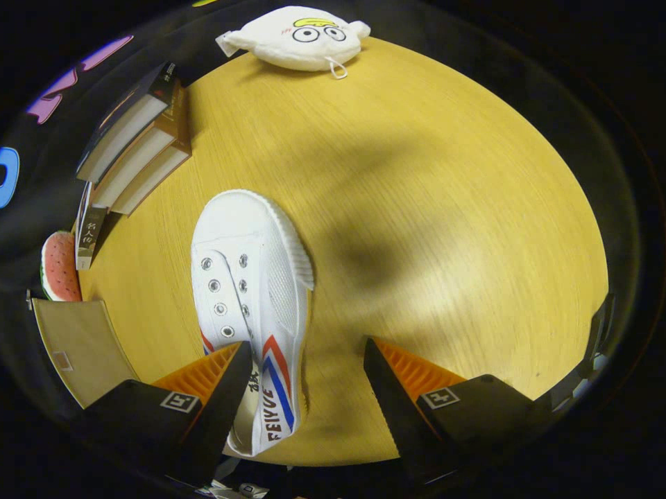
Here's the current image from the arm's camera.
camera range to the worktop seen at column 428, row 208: 15.0 centimetres
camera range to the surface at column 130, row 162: 17.6 centimetres
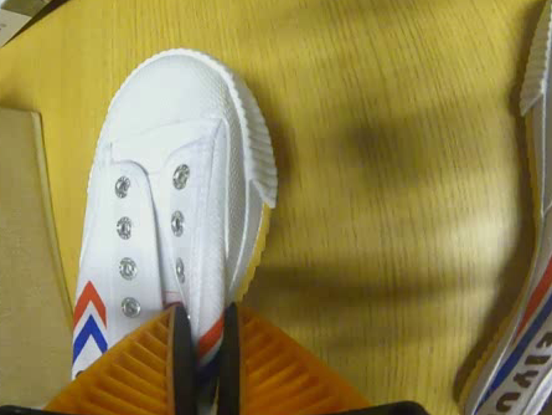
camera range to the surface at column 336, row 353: 20.8 centimetres
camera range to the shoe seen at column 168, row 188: 14.3 centimetres
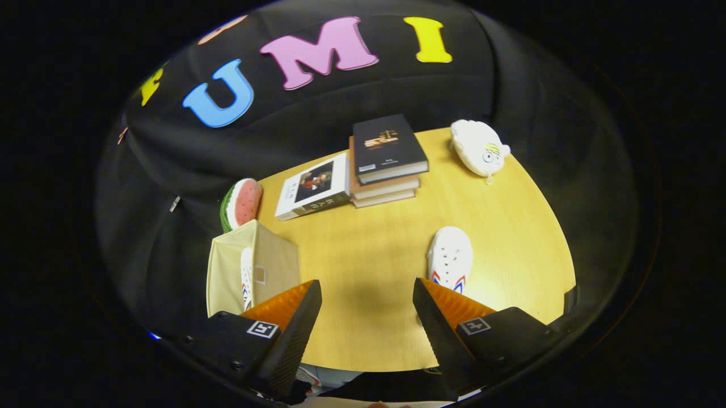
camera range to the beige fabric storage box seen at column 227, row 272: 37.9 centimetres
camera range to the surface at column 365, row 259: 41.6 centimetres
